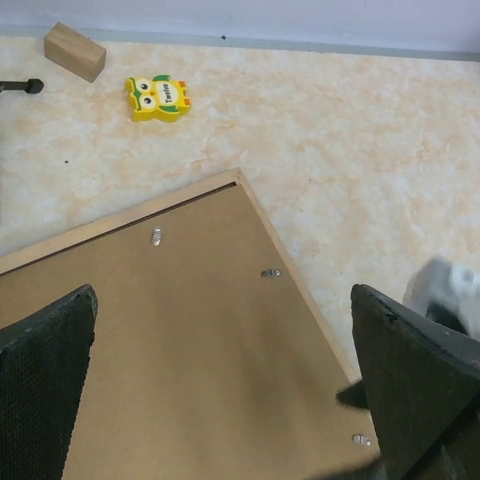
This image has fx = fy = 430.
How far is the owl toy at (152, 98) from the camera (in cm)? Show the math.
Actual size ≈ 6.8 cm
Edges: (129, 98), (187, 98)
Apparent size = 187 − 129 = 58 px
Depth = focal length × actual size ÷ apparent size = 430 × 6.8 ÷ 58 = 50.4 cm
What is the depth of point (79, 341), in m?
0.13
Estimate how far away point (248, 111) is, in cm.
56.0
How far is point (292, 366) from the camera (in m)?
0.46
